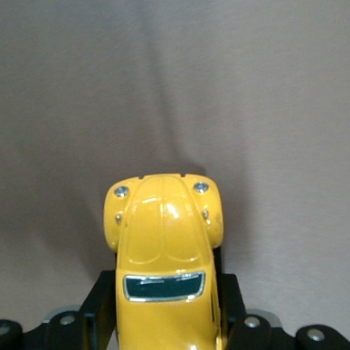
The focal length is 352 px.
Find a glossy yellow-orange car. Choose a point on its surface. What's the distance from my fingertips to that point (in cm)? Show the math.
Where the fingertips would meet: at (168, 304), depth ~ 16.4 cm
Glossy yellow-orange car: at (166, 277), depth ~ 12.1 cm
Forward = object depth - fingertip depth = 12.1 - 16.4 = -4.3 cm
Right of the fingertips ~ 0.2 cm
Down from the fingertips ~ -2.6 cm
Total distance = sqrt(forward**2 + right**2 + down**2) = sqrt((-4.3)**2 + 0.2**2 + (-2.6)**2) = 5.0 cm
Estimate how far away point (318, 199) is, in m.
0.154
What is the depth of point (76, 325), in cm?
11.4
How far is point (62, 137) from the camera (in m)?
0.146
